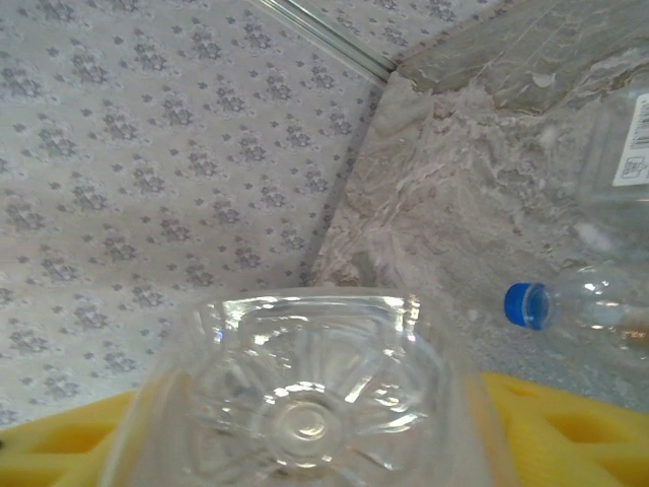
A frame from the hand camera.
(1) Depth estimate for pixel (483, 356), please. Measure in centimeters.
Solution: Roughly 32.6 cm.
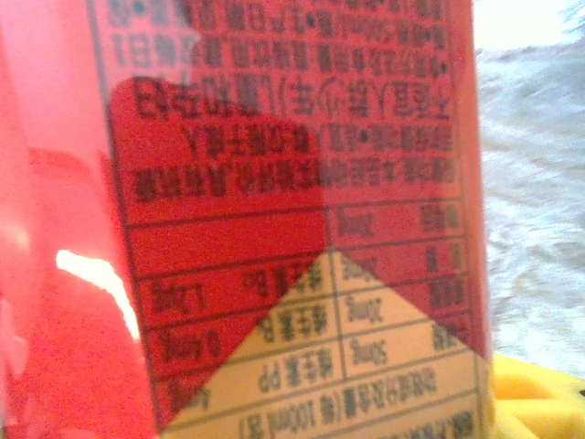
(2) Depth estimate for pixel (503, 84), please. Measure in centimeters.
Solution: Roughly 38.2 cm.
